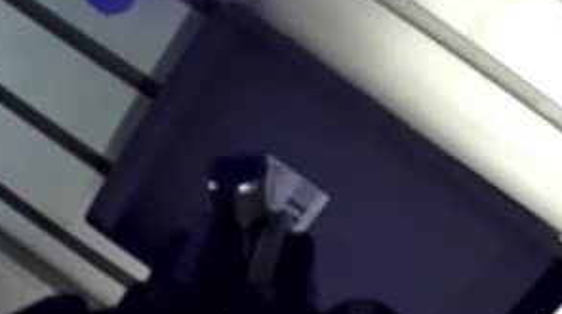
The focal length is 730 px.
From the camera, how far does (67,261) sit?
0.390m

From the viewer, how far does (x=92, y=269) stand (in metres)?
0.388

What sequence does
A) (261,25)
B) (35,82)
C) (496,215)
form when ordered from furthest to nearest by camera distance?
(35,82) > (496,215) > (261,25)

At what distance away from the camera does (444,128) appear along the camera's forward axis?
1.107 ft

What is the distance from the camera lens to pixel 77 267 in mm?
390

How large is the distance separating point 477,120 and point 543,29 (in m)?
0.053

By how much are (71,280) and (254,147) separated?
0.444 feet

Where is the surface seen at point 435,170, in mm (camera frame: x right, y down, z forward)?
(72, 6, 339)

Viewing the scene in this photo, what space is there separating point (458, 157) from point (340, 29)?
82 millimetres

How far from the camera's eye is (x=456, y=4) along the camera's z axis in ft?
1.051

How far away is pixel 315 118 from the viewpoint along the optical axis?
13.41 inches

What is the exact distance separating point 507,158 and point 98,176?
20.7cm

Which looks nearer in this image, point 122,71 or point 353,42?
point 353,42

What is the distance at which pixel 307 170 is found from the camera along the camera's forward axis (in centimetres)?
34.8

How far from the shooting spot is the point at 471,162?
0.340m

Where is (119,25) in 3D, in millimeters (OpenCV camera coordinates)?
(-80, -64, 349)

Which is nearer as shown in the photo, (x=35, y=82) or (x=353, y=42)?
(x=353, y=42)

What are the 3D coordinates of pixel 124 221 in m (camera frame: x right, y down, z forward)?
(-0.077, 0.032, 0.355)

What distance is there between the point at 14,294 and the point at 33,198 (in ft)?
0.188

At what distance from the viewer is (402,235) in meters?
0.350

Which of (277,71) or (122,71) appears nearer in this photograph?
(277,71)

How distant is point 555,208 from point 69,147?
25.1cm

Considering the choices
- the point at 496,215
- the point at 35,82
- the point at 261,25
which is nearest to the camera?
the point at 261,25
